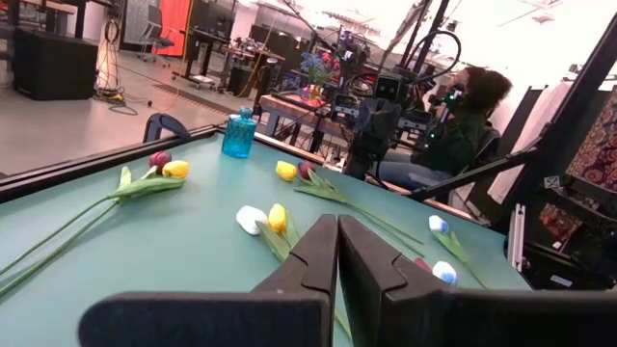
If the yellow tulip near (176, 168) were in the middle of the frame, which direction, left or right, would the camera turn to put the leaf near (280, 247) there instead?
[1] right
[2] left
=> 1
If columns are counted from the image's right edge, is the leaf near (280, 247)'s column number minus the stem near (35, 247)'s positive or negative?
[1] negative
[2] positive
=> 1
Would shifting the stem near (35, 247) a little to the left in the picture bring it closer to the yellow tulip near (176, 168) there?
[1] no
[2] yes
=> 1
